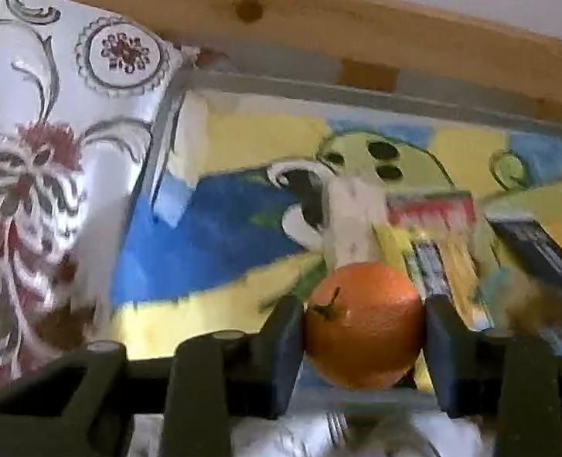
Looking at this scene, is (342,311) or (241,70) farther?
(241,70)

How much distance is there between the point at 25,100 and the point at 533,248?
342 mm

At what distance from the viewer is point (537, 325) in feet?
0.999

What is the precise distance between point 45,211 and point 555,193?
381mm

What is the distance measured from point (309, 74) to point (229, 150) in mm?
105

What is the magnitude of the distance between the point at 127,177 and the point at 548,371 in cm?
28.0

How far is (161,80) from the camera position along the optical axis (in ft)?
1.217

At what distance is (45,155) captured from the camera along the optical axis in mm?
304

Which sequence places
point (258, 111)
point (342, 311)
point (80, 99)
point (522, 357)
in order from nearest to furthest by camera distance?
point (522, 357) → point (342, 311) → point (80, 99) → point (258, 111)

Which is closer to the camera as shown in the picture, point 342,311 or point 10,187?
point 342,311

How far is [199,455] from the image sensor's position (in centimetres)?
6.9

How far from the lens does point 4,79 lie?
30.4 cm

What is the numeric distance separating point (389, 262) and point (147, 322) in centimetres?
13.1

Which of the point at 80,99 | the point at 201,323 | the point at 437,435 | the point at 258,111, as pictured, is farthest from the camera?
the point at 258,111

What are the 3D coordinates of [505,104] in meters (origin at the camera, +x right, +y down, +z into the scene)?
(0.198, -0.108, 0.471)

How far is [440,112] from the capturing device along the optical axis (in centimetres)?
45.3

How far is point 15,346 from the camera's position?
0.260 metres

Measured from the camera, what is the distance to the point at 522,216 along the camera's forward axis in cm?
40.8

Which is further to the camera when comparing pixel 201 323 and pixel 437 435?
pixel 201 323

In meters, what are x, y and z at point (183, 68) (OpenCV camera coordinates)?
(-0.074, -0.116, 0.408)

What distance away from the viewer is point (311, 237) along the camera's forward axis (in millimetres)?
365

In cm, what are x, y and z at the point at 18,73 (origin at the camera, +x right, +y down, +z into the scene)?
(-16.0, -8.8, 31.0)

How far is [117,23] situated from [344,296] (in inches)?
12.57
